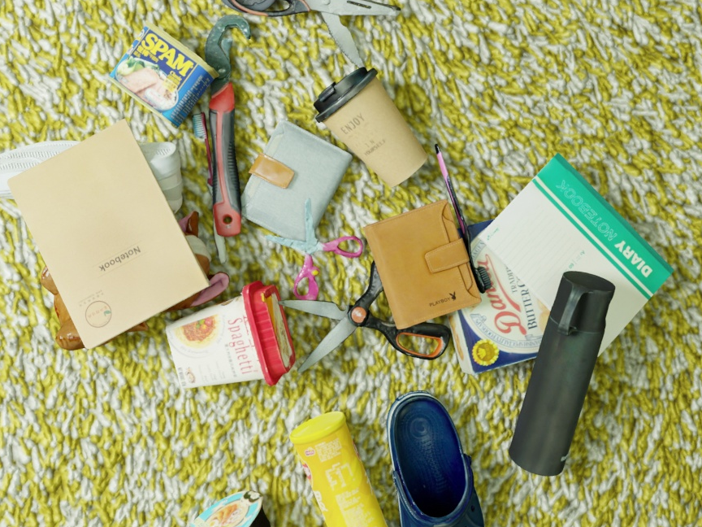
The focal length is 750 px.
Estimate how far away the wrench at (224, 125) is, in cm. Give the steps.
Edge pixels: (228, 14), (219, 234)
True size parallel to the image plane ≈ 26.6 cm
Size in pixels = √((228 - 219)² + (234 - 14)²) = 220 px
Depth = focal length · true size / size in pixels = 750 · 26.6 / 220 = 90.7 cm
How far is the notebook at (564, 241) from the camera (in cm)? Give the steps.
Edge pixels: (517, 195), (636, 313)
True size parallel to the image plane ≈ 20.6 cm
Size in pixels = √((636 - 517)² + (313 - 195)²) = 168 px
Depth = focal length · true size / size in pixels = 750 · 20.6 / 168 = 92.0 cm
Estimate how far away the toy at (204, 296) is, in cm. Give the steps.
Edge pixels: (56, 341), (228, 275)
True size parallel to the image plane ≈ 21.2 cm
Size in pixels = √((228 - 56)² + (341 - 275)²) = 184 px
Depth = focal length · true size / size in pixels = 750 · 21.2 / 184 = 86.4 cm
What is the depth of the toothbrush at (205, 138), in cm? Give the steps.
Edge pixels: (197, 111), (227, 261)
True size parallel to the image plane ≈ 18.7 cm
Size in pixels = √((227 - 197)² + (261 - 111)²) = 153 px
Depth = focal length · true size / size in pixels = 750 · 18.7 / 153 = 91.7 cm
